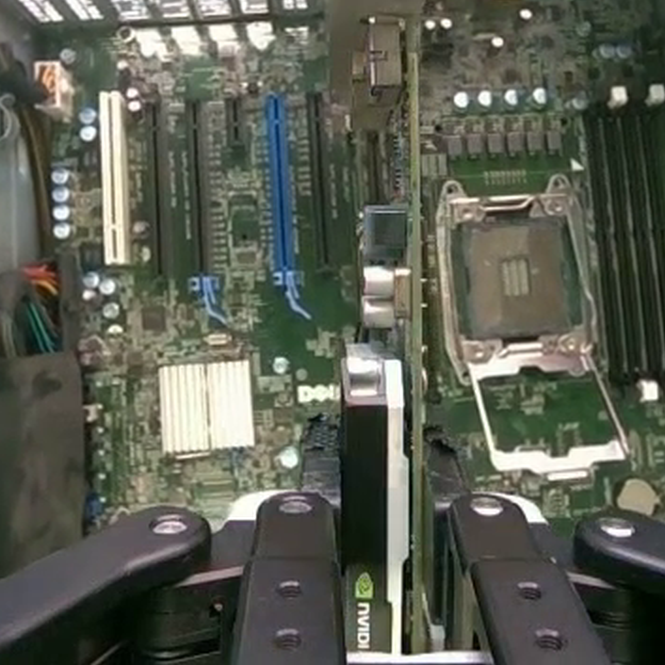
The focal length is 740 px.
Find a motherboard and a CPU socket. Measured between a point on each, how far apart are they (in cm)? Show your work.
Motherboard: pixel (217, 189), depth ≈ 37.7 cm
CPU socket: pixel (519, 302), depth ≈ 37.5 cm
Gap in the image plane ≈ 16.3 cm
Depth gap = 37.7 - 37.5 = 0.2 cm
Distance = sqrt(gap in the image plane^2 + depth gap^2) = sqrt(16.3^2 + 0.2^2) = 16.3 cm
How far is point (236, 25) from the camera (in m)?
0.39
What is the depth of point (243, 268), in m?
0.37
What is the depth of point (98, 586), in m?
0.08
